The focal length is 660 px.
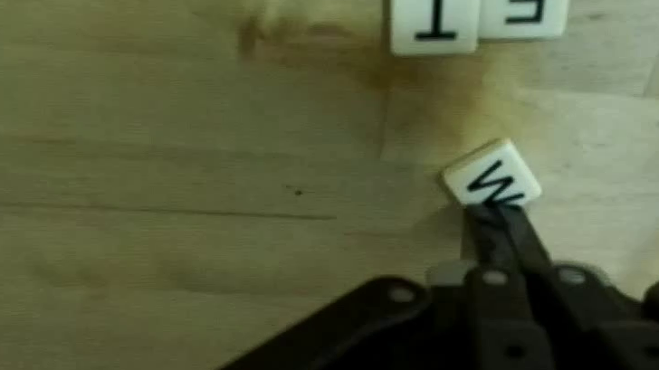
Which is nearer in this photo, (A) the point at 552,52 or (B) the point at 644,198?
(A) the point at 552,52

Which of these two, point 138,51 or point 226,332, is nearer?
point 138,51

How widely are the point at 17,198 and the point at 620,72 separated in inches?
5.86

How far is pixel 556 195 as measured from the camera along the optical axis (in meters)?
0.172

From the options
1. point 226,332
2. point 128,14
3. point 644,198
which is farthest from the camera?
point 226,332

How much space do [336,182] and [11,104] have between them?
77mm

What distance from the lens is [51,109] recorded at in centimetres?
15.5

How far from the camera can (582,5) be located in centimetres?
14.2

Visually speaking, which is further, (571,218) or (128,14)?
(571,218)

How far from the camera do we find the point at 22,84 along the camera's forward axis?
152 millimetres

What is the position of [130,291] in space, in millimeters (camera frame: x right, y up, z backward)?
(-55, -30, -188)

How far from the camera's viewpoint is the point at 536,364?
92 millimetres

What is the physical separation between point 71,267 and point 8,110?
0.047 metres

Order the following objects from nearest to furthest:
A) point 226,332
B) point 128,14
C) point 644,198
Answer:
point 128,14 < point 644,198 < point 226,332

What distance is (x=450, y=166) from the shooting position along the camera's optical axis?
0.544 feet

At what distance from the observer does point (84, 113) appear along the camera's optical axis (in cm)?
15.6

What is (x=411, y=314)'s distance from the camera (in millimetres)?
114

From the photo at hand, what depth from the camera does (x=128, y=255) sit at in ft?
0.592

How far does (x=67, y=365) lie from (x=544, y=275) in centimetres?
14.8

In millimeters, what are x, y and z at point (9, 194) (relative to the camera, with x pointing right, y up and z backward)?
(-78, -2, -169)

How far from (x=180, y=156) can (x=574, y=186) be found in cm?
10.0

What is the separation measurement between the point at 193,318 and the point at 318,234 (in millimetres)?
47

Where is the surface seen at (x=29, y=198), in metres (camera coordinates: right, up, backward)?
(-0.074, -0.003, -0.170)
